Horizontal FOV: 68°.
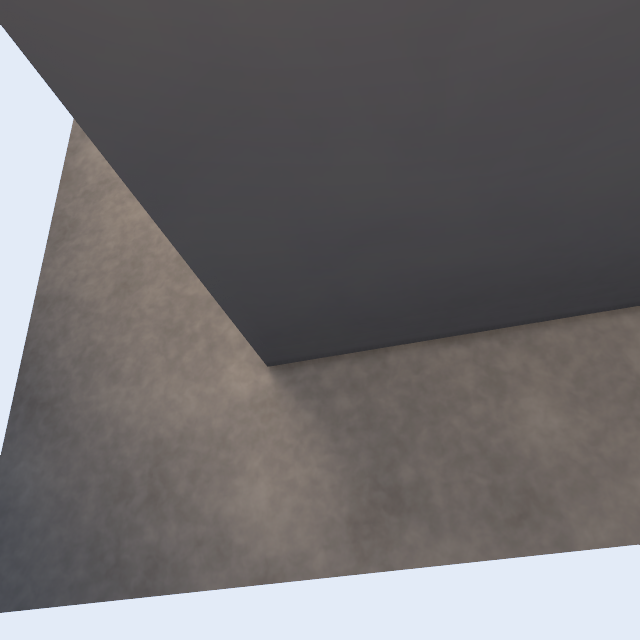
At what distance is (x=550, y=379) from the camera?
154.7 centimetres

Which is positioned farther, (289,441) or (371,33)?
(289,441)

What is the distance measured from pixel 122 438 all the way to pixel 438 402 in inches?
44.57

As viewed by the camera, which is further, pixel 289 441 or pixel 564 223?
pixel 289 441

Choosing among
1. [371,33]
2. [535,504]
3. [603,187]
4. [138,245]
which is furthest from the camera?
[138,245]

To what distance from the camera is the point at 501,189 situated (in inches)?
40.42

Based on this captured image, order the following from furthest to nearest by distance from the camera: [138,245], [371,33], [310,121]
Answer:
[138,245] > [310,121] > [371,33]

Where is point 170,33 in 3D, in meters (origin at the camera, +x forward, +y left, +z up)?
(0.674, 0.211, 0.404)

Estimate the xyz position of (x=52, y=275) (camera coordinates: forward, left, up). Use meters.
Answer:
(2.165, 1.213, 0.202)

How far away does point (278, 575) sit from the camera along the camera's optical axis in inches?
56.58

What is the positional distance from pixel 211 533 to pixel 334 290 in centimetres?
88.1

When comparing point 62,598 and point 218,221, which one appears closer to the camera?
point 218,221

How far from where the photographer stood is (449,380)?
5.273 ft

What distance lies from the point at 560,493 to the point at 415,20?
1303 millimetres

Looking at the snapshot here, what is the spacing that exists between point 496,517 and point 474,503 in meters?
0.069

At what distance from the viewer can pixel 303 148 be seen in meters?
0.877

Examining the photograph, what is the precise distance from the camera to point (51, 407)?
1852 mm

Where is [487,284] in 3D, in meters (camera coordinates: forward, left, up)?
(1.378, -0.483, 0.102)

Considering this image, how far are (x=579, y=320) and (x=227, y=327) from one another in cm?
126.5

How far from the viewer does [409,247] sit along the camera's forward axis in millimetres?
1182

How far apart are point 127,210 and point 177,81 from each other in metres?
1.682

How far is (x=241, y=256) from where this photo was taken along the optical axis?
3.769ft

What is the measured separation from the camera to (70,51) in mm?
683
